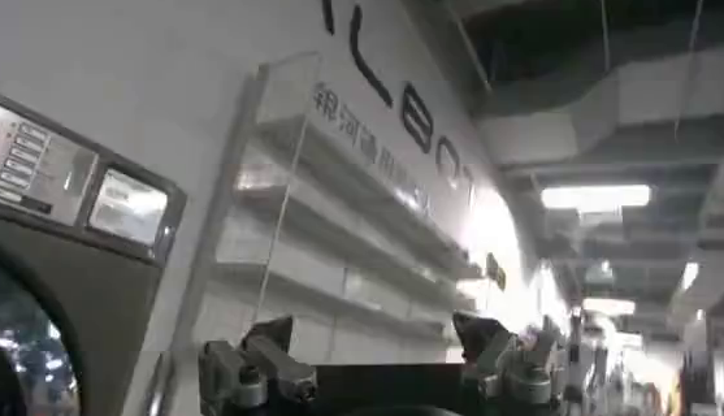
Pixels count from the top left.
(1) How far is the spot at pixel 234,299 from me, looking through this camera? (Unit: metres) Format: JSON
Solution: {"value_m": 1.745}
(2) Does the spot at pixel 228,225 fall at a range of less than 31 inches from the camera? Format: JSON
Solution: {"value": false}
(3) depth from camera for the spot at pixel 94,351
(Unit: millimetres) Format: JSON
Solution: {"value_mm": 598}
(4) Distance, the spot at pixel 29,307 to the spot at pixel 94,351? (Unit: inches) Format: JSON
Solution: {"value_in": 4.4}
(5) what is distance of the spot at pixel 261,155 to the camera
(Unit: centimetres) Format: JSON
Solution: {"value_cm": 197.9}
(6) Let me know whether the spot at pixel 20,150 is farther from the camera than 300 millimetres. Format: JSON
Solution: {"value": true}
